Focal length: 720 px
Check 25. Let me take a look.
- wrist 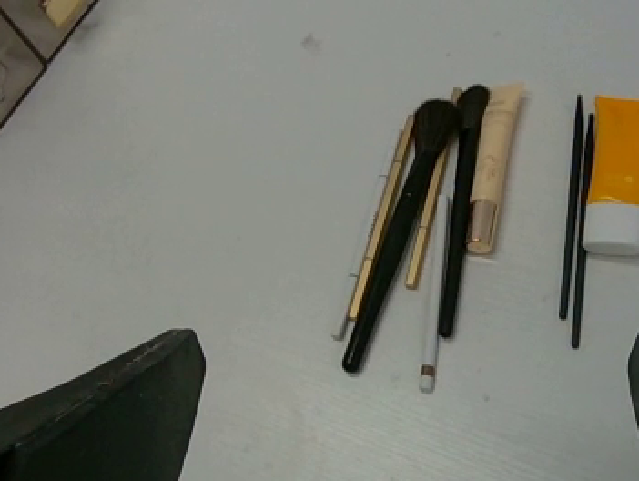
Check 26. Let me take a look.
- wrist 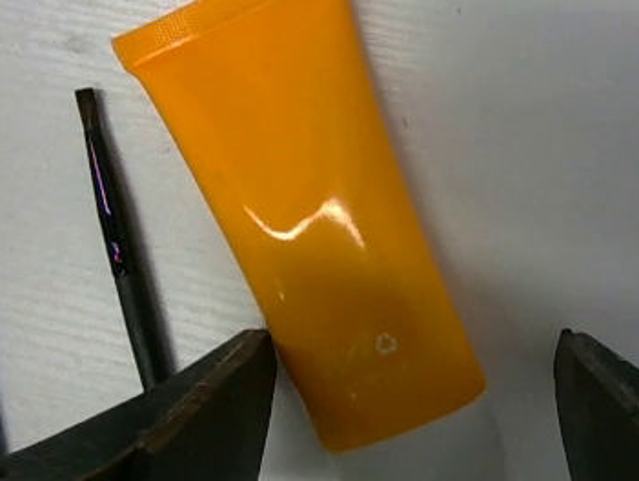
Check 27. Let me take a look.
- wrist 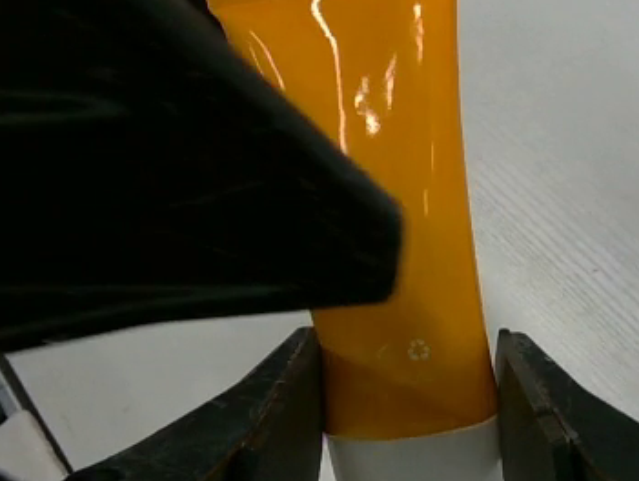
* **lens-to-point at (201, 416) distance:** 3.9 in
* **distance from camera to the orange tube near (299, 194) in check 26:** 5.3 in
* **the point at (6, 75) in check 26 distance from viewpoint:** 6.0 in
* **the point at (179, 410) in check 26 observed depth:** 4.0 in
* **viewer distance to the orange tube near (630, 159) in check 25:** 16.4 in
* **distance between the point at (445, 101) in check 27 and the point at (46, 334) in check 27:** 3.0 in
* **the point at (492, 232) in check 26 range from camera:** 5.6 in
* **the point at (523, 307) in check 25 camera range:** 16.0 in
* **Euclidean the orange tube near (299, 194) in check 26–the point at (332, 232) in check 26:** 0.4 in
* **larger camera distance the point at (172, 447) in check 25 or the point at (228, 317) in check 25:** the point at (228, 317) in check 25
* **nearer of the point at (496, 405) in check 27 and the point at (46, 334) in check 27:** the point at (46, 334) in check 27
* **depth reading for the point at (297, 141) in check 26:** 5.2 in
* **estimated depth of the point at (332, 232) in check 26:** 5.3 in
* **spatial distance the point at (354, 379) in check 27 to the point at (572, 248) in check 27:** 9.0 in
